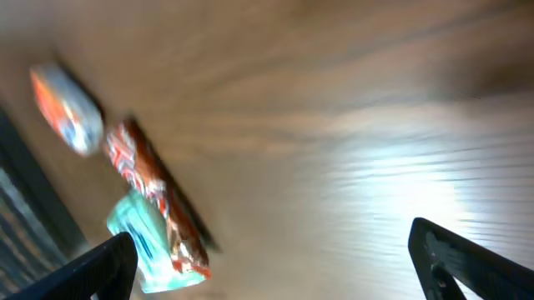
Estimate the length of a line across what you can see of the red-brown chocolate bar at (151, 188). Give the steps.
Real size ≈ 16.8 cm
Opposite edges: (116, 129), (204, 276)
Size in pixels = √((204 − 116)² + (276 − 129)²) = 171 px
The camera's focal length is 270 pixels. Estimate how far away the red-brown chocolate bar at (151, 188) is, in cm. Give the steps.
Depth = focal length × real size / size in pixels = 270 × 16.8 / 171 = 26.5 cm
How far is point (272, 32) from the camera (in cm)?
14.8
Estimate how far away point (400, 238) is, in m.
0.162
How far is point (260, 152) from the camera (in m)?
0.190
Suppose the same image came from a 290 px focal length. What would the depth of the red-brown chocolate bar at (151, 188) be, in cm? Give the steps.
Depth = focal length × real size / size in pixels = 290 × 16.8 / 171 = 28.5 cm
